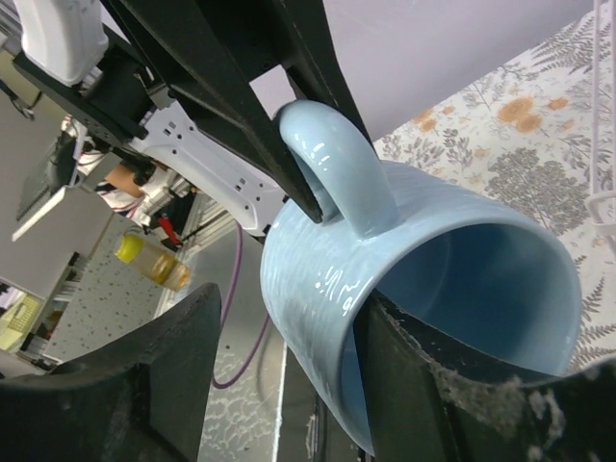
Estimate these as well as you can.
Q: Of the two, the spot at pixel 362,417 and the spot at pixel 389,314, which one is farther back?
A: spot at pixel 362,417
Q: what is distance of the spot at pixel 537,186 to the camera
(Unit: centimeters) Digits only.
A: 49
Q: Range to the spot at pixel 603,31? (Unit: centimeters) Digits only.
A: 56
Q: Tell me if the spot at pixel 68,279 is nearer to the camera than 100 cm.
A: no
Q: From this vantage point, how far off is the spot at pixel 514,140? (Unit: centimeters) Digits only.
A: 55
Q: What's the camera depth reading for the spot at pixel 416,410? (Unit: centimeters) Digits only.
A: 7
